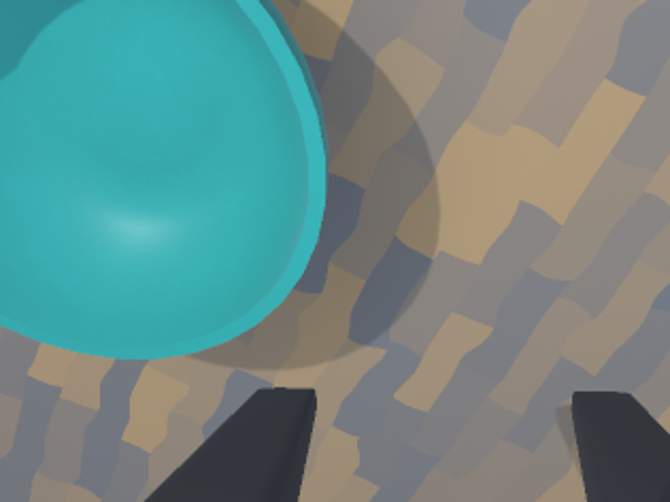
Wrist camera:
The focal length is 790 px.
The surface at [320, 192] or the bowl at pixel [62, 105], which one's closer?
The surface at [320, 192] is closer to the camera.
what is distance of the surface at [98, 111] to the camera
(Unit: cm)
Its depth is about 17.2 centimetres.
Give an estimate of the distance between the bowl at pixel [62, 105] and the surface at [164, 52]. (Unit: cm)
My estimate is 2.7 centimetres.
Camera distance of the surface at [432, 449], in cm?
Depth: 20.7 centimetres.
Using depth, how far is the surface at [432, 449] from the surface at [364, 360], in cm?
Somewhere around 3.3 centimetres.
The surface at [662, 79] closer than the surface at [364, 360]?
yes
